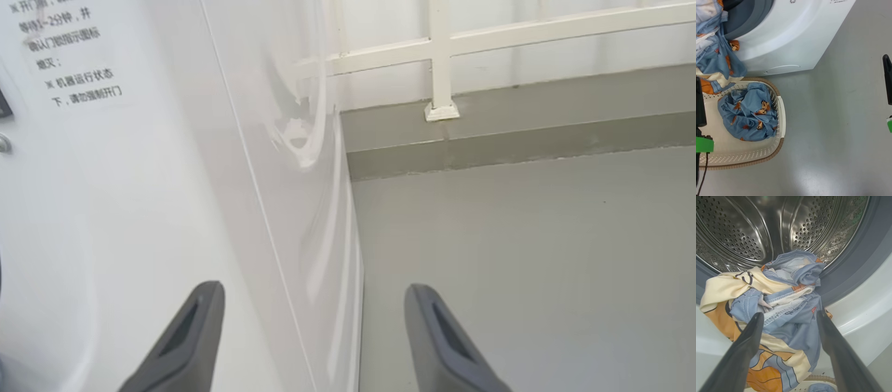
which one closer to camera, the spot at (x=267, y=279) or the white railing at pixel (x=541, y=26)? spot at (x=267, y=279)
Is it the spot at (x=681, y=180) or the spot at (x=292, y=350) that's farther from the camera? spot at (x=681, y=180)
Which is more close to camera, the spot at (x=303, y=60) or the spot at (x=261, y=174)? spot at (x=261, y=174)
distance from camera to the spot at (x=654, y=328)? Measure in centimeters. 55.3
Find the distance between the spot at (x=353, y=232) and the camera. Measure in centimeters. 62.8
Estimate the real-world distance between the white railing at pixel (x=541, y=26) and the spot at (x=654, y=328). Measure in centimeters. 55.7
